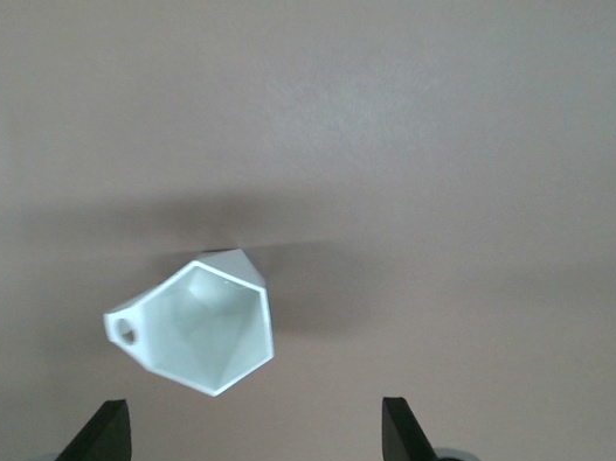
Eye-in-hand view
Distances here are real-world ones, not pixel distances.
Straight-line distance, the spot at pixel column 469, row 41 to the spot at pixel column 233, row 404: 34 cm.
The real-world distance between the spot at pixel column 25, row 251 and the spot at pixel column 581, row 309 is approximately 46 cm.
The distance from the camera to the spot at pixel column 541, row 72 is 35 cm.
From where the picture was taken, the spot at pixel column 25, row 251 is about 35 cm away.
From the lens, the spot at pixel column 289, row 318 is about 37 cm away.
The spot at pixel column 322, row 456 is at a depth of 39 cm.
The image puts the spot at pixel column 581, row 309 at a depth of 38 cm.
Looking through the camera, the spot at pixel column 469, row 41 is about 34 cm away.
